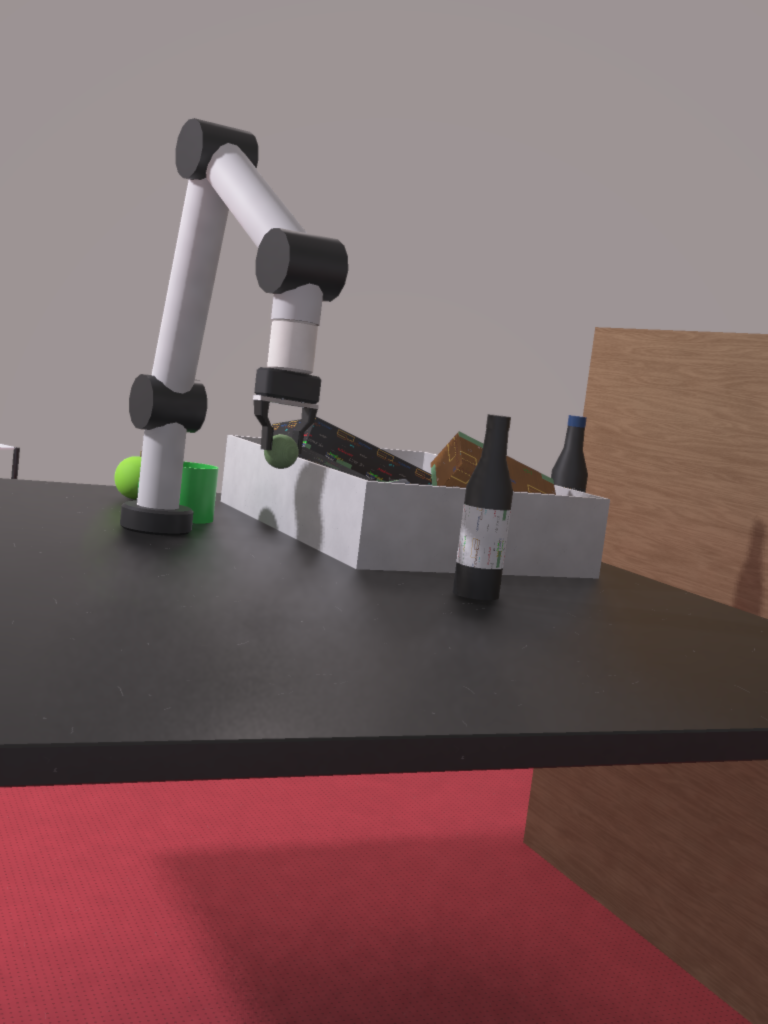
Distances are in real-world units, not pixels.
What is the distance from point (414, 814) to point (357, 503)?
4.512 feet

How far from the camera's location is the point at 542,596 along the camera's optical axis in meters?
1.604

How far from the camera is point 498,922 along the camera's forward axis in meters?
2.313

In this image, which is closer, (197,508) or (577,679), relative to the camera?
(577,679)

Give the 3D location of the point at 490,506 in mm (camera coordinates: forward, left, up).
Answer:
(1513, -133, 7)

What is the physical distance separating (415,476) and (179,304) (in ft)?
1.760

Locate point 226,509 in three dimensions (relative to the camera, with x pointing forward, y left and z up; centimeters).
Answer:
(207.7, 26.9, 0.4)

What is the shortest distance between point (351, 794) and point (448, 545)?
1367mm

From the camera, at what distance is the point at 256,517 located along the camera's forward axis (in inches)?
78.85

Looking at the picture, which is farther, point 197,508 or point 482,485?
point 197,508

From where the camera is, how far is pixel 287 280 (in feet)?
4.748

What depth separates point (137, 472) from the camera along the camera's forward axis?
202.3cm

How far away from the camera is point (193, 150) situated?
5.289ft

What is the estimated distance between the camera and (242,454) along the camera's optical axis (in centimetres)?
208.3

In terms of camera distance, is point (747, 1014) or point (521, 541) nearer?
point (521, 541)

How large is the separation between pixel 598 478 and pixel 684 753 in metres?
1.543

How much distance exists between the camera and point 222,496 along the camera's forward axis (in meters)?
2.167
